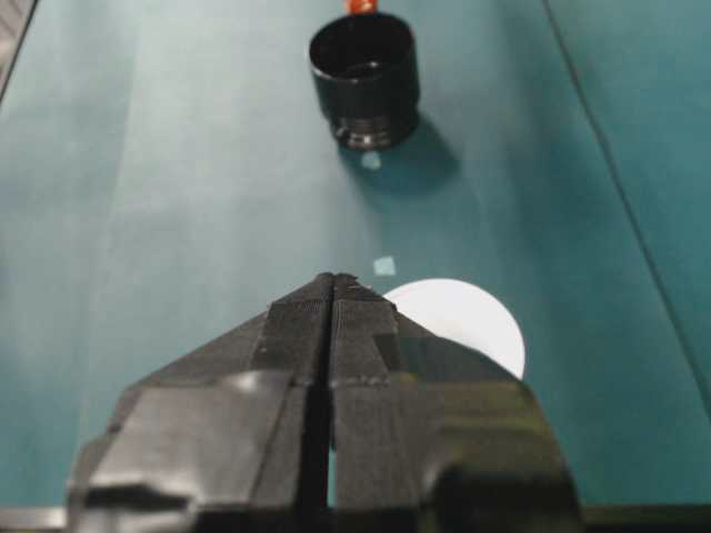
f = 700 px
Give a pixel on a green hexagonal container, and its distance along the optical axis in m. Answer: Not in this picture.
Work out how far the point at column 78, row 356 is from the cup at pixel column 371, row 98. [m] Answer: About 0.246 m.
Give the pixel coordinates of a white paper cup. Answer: Not in view.
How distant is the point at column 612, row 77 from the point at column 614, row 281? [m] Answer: About 0.186 m.
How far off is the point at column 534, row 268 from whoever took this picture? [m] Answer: About 0.411 m.
